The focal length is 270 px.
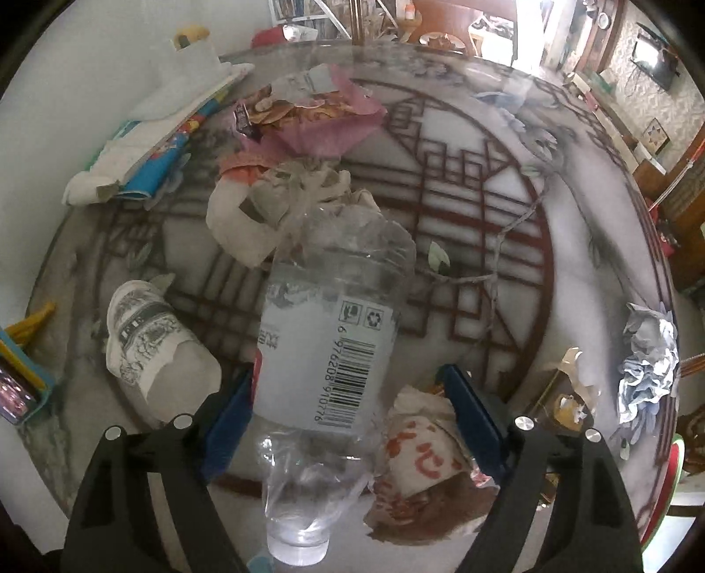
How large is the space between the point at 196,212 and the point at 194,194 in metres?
0.025

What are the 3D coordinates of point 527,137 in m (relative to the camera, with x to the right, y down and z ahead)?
(0.193, -0.177, 0.215)

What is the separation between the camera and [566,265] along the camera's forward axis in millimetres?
158

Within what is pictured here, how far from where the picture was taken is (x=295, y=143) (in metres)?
0.143

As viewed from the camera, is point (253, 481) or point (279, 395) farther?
point (253, 481)

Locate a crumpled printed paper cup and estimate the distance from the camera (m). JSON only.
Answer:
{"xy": [154, 347], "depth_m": 0.105}

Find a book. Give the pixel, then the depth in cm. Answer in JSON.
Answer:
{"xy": [154, 146], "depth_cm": 20.5}

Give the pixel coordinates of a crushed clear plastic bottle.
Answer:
(331,352)

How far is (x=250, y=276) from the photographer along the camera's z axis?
16.5 centimetres

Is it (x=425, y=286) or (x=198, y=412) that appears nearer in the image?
(x=198, y=412)

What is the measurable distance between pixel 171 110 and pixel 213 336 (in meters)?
0.318

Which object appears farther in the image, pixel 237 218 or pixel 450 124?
pixel 450 124

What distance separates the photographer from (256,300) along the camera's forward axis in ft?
0.522

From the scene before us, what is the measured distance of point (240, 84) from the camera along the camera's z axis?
0.286 metres

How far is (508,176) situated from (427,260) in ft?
0.403

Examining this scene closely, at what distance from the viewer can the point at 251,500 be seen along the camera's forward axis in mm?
116

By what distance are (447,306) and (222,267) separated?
0.148 metres

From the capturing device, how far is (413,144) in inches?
8.03

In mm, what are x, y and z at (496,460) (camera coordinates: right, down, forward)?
(44, 50, 63)

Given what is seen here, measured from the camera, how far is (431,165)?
0.636 feet
